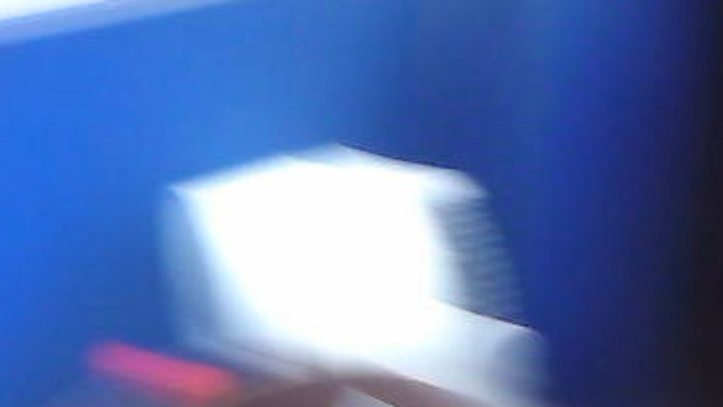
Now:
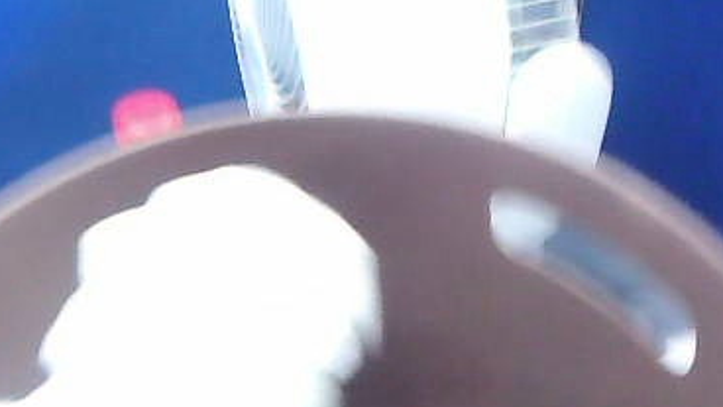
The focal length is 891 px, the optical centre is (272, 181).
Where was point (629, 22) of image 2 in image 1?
[523, 272]
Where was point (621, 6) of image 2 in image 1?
[515, 261]
